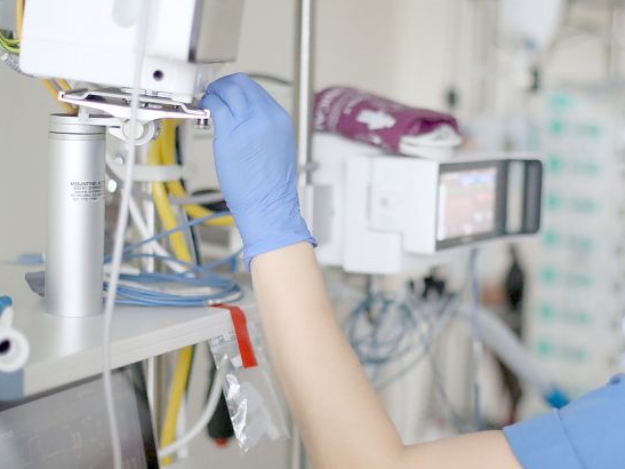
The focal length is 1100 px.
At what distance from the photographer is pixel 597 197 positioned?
2.80 metres

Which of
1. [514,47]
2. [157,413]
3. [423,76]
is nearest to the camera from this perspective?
[157,413]

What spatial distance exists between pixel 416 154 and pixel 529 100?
4.38 ft

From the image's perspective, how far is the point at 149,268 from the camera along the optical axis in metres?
1.43

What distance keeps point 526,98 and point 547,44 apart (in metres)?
0.35

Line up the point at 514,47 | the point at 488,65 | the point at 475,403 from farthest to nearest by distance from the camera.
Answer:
the point at 488,65 → the point at 514,47 → the point at 475,403

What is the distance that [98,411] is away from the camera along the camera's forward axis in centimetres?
114

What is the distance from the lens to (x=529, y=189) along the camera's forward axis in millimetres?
1788

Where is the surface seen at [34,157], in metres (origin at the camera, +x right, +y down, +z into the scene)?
(-0.45, -0.12, 1.83)

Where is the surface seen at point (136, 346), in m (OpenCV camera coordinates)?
(-0.16, 0.10, 1.04)

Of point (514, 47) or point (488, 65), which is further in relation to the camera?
point (488, 65)

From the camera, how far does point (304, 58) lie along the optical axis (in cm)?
160

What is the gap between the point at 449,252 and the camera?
171 centimetres

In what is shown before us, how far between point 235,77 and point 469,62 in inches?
90.8

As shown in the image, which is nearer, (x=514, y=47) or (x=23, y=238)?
(x=23, y=238)

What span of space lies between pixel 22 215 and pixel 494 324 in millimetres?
901

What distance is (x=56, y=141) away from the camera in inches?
43.5

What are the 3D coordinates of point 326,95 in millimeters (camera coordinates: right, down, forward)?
(22, -216, 1723)

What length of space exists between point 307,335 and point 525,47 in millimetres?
1625

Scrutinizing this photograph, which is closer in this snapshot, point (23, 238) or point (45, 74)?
point (45, 74)

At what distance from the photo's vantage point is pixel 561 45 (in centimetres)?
361

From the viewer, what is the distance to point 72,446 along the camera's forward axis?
1.10 meters

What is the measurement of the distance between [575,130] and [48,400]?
2024 mm
